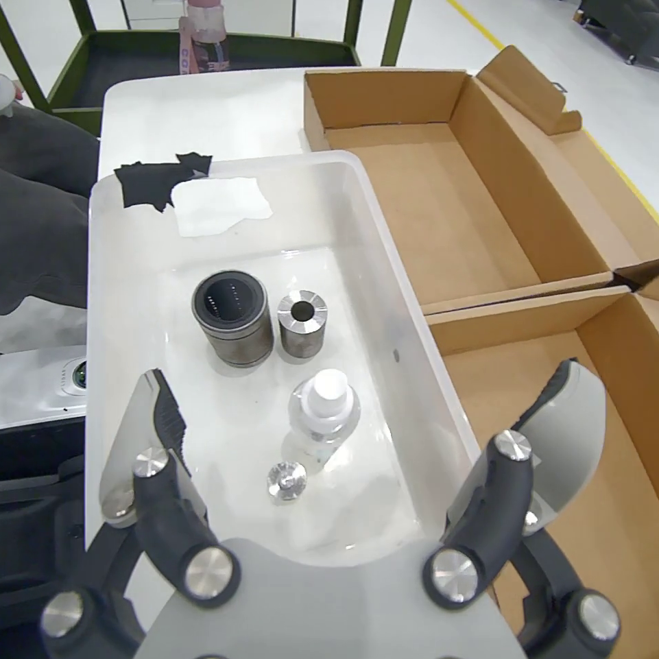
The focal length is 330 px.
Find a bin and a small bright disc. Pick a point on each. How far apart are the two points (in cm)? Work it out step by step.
Bin: at (392, 275), depth: about 22.2 cm
Small bright disc: at (287, 481), depth: about 20.6 cm
Offset across the image: about 15.0 cm
Depth offset = 22.2 - 20.6 = 1.6 cm
Straight-line distance = sqrt(offset across the image^2 + depth offset^2) = sqrt(15.0^2 + 1.6^2) = 15.1 cm
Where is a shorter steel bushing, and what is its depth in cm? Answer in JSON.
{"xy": [304, 321], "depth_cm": 26.5}
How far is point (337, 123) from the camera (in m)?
0.409
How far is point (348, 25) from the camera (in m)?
0.784
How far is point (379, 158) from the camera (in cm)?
40.1
